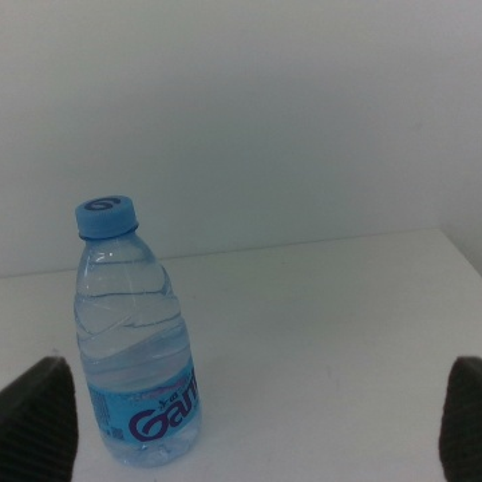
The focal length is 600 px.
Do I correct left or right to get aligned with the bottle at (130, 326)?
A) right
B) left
B) left
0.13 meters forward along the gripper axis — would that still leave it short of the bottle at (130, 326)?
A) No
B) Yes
B) Yes
